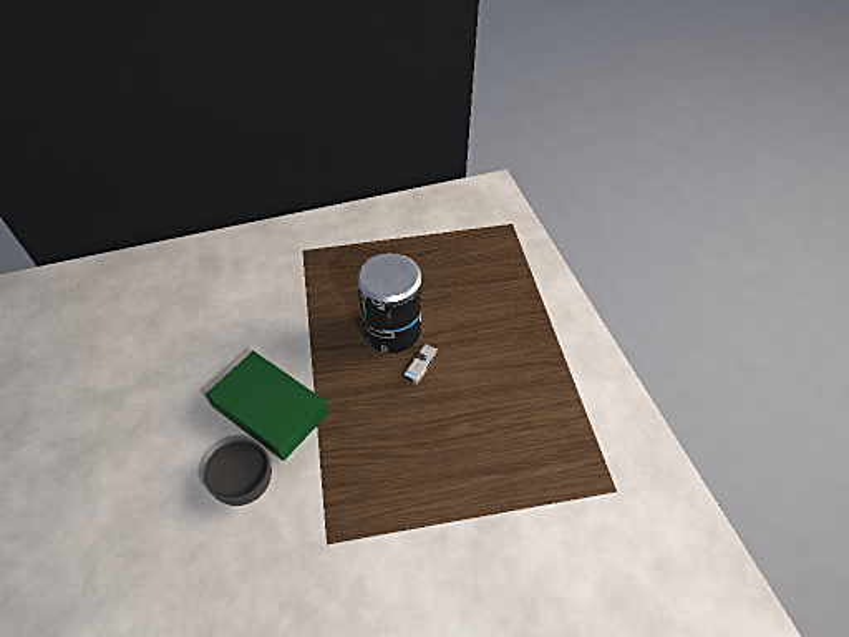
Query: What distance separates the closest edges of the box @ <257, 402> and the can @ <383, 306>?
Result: 10 centimeters
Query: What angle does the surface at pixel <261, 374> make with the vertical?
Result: 90 deg
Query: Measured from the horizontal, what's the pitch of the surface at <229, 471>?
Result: 0 deg
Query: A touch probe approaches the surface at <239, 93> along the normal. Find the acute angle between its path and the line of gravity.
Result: 90 deg
